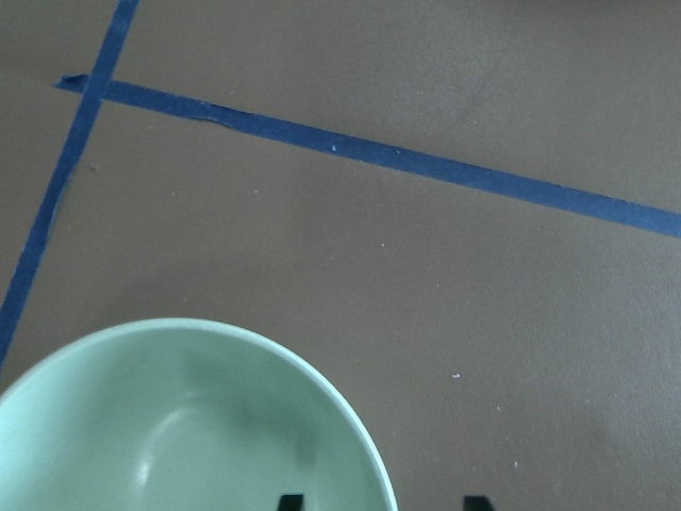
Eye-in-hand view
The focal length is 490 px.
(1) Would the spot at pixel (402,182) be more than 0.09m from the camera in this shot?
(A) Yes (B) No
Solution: (A) Yes
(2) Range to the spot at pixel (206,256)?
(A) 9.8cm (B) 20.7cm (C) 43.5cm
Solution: (B) 20.7cm
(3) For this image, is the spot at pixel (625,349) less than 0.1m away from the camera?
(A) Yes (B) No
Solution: (B) No
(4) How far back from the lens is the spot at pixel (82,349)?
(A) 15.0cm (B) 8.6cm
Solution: (A) 15.0cm
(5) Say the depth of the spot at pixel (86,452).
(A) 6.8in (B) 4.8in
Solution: (A) 6.8in
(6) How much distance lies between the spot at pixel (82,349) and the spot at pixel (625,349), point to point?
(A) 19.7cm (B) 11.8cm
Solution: (A) 19.7cm
